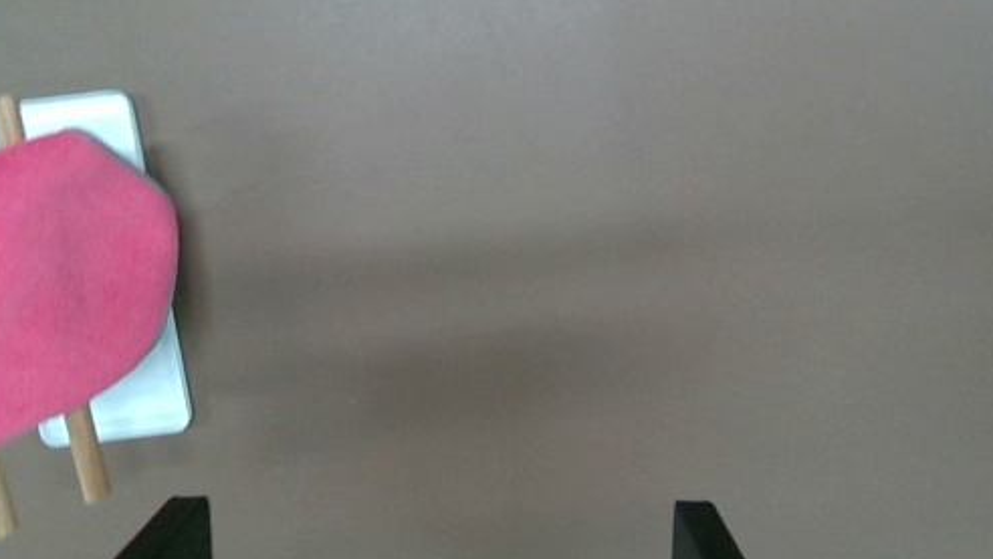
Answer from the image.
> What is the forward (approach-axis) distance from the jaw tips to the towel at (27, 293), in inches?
10.5 in
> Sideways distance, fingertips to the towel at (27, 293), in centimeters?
left: 25.0 cm
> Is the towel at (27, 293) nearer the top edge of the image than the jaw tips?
yes
